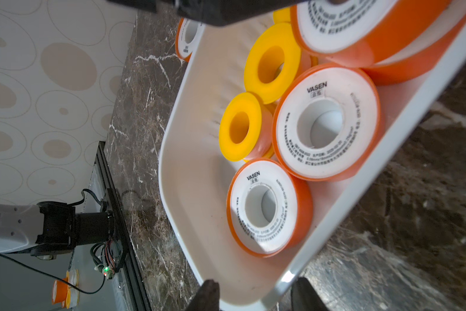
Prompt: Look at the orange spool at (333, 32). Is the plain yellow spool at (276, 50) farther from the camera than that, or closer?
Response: Farther

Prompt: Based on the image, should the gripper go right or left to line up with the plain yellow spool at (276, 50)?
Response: Right

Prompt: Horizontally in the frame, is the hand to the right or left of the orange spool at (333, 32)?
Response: Left

